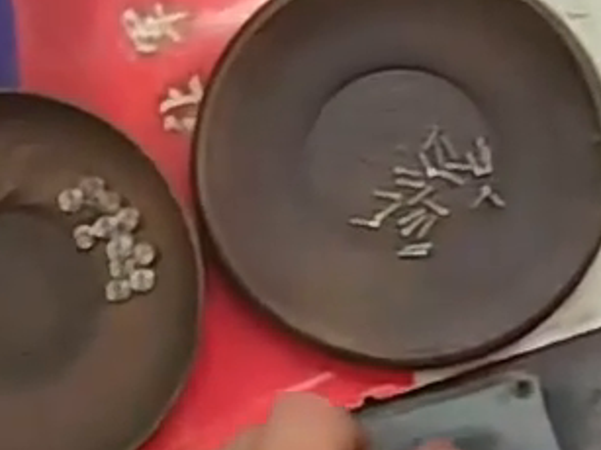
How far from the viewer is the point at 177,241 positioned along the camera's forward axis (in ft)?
1.130

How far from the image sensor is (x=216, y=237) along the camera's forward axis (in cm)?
33.8

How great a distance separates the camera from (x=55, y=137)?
353 millimetres

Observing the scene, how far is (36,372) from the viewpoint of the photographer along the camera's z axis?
34.3 cm

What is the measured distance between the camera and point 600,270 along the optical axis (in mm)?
346

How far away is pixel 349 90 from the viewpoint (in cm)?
34.7

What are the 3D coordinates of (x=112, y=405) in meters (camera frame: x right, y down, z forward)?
(-0.054, 0.052, 0.341)

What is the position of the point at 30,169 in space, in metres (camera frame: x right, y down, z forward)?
(-0.080, -0.017, 0.350)

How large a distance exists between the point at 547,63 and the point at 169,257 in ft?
0.394

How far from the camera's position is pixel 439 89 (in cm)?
34.7

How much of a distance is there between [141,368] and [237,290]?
0.118ft

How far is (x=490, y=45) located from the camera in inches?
13.45

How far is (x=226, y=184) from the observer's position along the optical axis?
34.0cm

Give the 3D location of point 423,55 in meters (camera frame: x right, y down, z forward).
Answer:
(0.035, -0.049, 0.345)

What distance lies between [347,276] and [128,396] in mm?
72

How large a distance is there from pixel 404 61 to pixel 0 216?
12.7 centimetres

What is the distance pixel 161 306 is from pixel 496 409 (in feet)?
0.325
